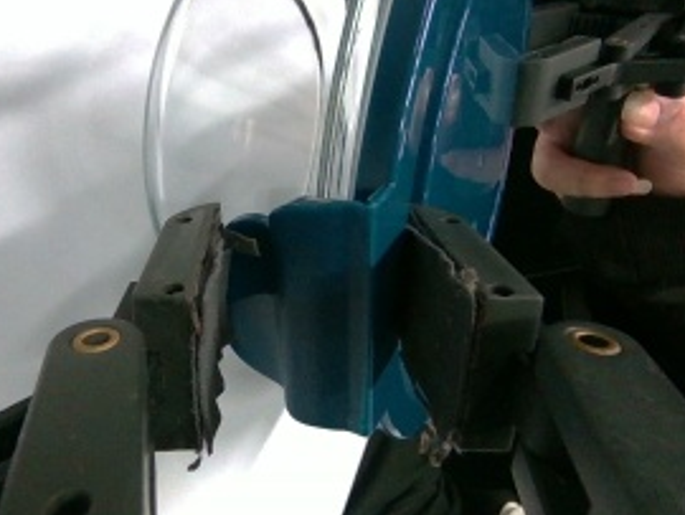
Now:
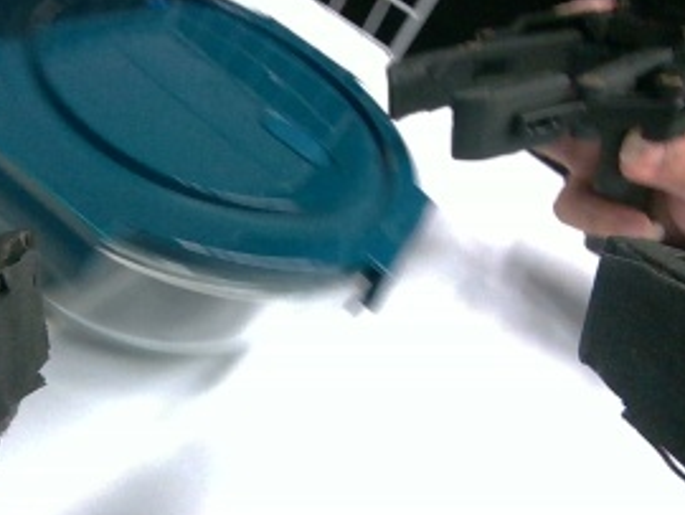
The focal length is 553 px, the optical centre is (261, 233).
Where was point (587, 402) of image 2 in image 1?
hidden
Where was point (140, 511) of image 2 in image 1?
out of view
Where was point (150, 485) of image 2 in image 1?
out of view
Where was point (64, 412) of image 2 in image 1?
out of view
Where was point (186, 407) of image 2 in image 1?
out of view
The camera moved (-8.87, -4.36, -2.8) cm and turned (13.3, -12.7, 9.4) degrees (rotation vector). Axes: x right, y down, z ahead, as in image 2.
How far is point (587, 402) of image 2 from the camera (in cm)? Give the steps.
Same point in image 1: hidden, so can't triangulate
Depth by eye ≈ 28.4 cm
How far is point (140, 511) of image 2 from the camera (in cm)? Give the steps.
Same point in image 1: out of view, so can't triangulate
Depth by eye ≈ 15.7 cm
